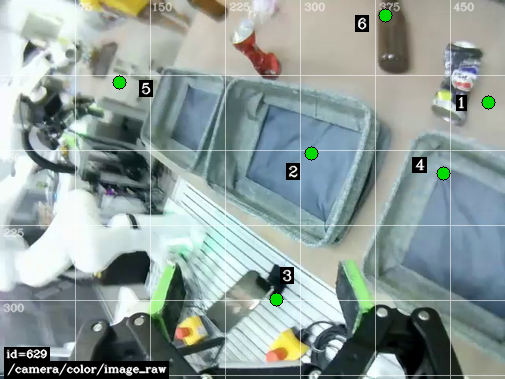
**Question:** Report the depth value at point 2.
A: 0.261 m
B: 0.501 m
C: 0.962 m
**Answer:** B

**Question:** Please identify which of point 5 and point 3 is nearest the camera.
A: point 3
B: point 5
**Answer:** A

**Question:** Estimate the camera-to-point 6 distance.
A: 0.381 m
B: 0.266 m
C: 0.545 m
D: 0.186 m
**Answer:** A

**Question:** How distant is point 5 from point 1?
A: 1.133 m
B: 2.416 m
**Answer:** B

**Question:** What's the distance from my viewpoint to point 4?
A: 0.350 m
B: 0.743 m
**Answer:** A

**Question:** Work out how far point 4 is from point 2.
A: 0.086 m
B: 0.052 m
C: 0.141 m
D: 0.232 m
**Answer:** D

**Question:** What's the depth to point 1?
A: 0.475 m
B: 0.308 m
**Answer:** B

